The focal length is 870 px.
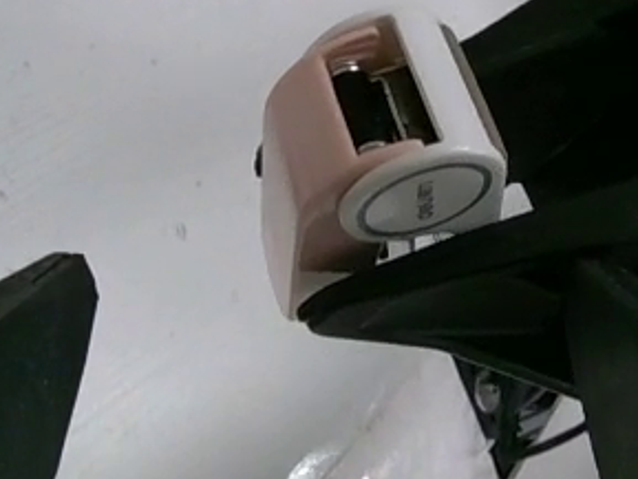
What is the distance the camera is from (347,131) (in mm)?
124

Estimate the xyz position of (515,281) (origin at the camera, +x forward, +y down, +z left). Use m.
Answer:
(0.145, 0.007, -0.033)

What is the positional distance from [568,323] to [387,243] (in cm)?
3.4

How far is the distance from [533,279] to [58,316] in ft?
0.253

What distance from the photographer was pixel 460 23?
638mm

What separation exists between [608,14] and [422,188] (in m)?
0.061

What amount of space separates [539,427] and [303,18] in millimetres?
347

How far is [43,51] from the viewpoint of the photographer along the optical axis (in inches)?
14.73

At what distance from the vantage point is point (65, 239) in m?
0.375

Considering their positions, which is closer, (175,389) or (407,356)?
(175,389)

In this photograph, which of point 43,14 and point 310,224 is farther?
point 43,14

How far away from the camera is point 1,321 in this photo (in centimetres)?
11.5

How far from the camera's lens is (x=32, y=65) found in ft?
1.214

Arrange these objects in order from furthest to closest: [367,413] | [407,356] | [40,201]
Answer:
[407,356] → [367,413] → [40,201]

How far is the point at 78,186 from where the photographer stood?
38.2 centimetres

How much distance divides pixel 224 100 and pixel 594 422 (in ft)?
1.140

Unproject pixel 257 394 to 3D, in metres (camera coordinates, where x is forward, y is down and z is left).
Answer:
(0.450, 0.078, 0.031)

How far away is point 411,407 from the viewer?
54.1 cm

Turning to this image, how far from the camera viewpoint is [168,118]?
422 mm

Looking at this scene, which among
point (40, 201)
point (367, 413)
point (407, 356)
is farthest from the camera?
point (407, 356)

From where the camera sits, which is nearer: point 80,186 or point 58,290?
point 58,290

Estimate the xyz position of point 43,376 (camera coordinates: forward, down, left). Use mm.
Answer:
(131, 20, 41)

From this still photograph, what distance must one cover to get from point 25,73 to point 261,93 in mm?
140
